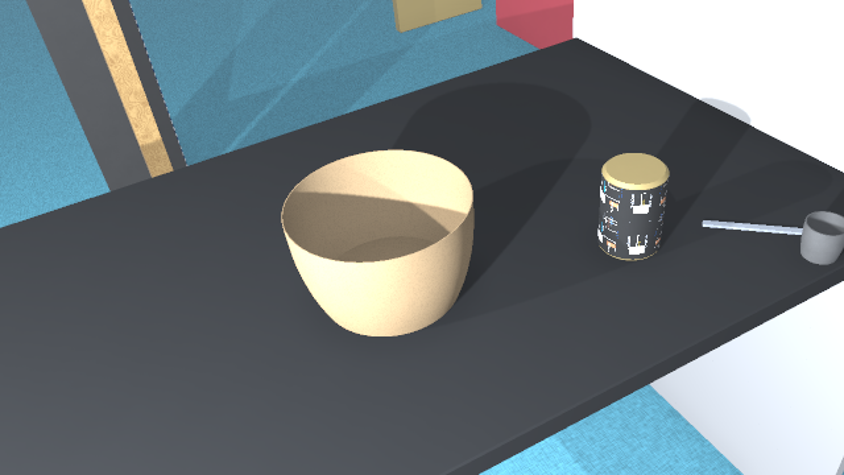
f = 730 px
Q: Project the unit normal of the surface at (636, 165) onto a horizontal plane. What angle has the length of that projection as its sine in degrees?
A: 0
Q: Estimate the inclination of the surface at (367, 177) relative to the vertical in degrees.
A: 4
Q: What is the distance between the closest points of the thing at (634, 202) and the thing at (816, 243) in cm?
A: 15.3
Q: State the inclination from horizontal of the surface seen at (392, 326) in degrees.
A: 72
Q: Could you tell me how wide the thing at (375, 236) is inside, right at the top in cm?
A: 20.9
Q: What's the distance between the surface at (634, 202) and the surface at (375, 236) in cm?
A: 32.6
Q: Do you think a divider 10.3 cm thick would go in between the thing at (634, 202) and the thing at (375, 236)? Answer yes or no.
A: yes
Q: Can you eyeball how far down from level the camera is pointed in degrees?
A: 38
